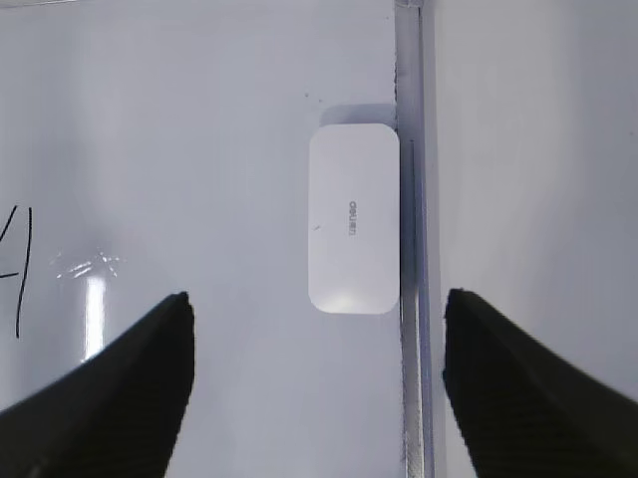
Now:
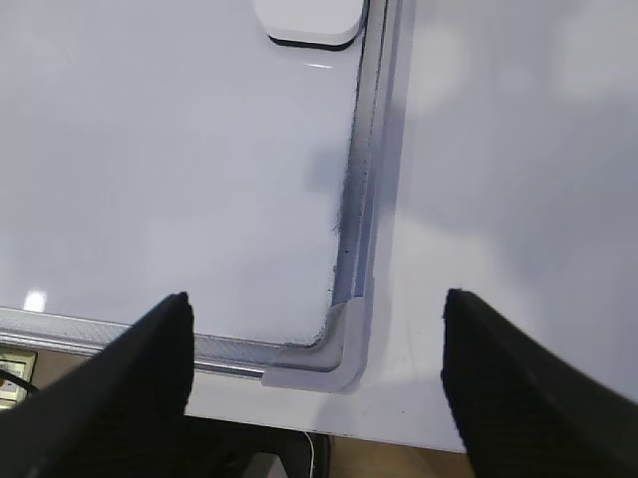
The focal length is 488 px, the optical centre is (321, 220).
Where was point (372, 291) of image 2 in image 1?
out of view
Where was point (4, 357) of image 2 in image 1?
out of view
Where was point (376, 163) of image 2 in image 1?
[427, 408]
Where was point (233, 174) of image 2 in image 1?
[313, 425]
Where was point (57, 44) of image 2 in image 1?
hidden
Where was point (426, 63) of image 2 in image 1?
hidden
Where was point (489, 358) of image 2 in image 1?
on the gripper
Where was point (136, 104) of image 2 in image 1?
[223, 370]
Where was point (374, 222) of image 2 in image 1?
[431, 456]
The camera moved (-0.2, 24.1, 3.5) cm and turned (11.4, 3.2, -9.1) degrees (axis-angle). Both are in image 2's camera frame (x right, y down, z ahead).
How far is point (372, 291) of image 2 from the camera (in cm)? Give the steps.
In image 1: out of view, so can't triangulate
Depth ≈ 26.8 cm
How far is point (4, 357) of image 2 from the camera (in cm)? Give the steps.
In image 1: out of view, so can't triangulate
Depth ≈ 27.1 cm
